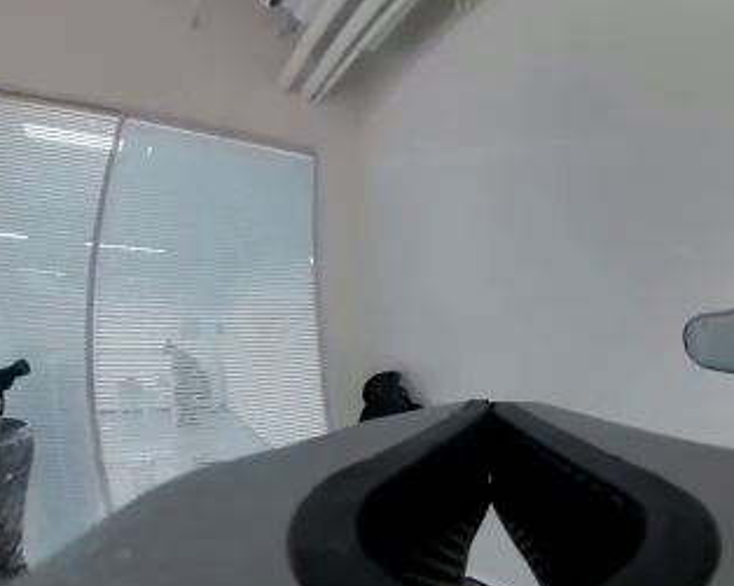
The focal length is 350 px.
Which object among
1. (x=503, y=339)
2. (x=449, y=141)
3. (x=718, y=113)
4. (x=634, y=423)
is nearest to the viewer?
(x=718, y=113)

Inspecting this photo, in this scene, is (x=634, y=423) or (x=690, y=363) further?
(x=634, y=423)

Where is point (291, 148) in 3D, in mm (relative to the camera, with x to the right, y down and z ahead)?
(-455, -793, 1935)

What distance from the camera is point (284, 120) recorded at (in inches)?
76.39

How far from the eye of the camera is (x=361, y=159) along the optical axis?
2116 mm

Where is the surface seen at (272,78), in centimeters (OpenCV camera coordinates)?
(-62.6, -123.3, 191.9)

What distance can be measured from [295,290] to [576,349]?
137.4 cm

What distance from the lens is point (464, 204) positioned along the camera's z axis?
4.267ft

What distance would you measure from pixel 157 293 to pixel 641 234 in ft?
6.031

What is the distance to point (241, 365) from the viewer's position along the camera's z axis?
171.2 centimetres

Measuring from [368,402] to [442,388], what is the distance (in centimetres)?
39.9

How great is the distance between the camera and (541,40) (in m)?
0.922

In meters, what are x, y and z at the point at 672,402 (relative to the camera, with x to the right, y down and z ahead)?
(0.712, 0.308, 0.648)

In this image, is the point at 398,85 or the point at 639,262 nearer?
the point at 639,262

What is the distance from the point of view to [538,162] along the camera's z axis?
97.4 cm

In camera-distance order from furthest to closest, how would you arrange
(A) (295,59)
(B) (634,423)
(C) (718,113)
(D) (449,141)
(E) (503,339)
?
(A) (295,59) → (D) (449,141) → (E) (503,339) → (B) (634,423) → (C) (718,113)

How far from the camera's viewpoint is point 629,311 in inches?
29.17

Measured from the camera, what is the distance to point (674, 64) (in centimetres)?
54.9

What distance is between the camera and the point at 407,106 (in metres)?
1.668

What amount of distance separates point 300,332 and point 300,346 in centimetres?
6.9

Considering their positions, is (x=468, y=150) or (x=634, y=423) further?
(x=468, y=150)

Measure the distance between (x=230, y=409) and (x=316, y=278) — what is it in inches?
29.72

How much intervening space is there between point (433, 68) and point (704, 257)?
4.772 feet
